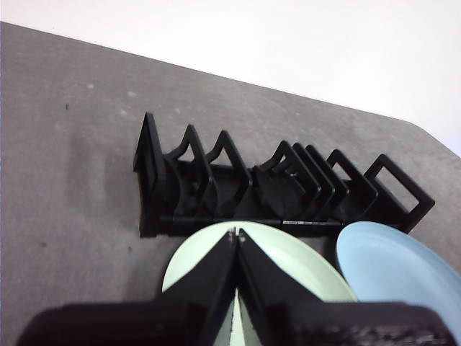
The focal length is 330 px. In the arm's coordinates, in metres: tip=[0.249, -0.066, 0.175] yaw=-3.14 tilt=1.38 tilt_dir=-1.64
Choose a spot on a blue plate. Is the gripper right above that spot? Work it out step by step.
Blue plate: at (386, 266)
Spot straight below the gripper: below the picture
Error right in the picture ≈ 0.268 m
Error up in the picture ≈ 0.205 m
Picture right, in the arm's axes = (cos(yaw), sin(yaw)) = (cos(-3.14), sin(-3.14)) = (-1.000, -0.002)
Picture up, in the arm's axes = (-sin(yaw), cos(yaw)) = (0.002, -1.000)
Move = error right × picture right + error up × picture up = 0.268 × (-1.000, -0.002) + 0.205 × (0.002, -1.000) = (-0.268, -0.206) m
Target = tip + move = (0.249, -0.066) + (-0.268, -0.206) = (-0.019, -0.272) m
Length of the move = √((-0.268)² + (-0.206)²) = 0.338 m
Lined up (within 0.02 m)? 0.338 ≥ 0.02, so no
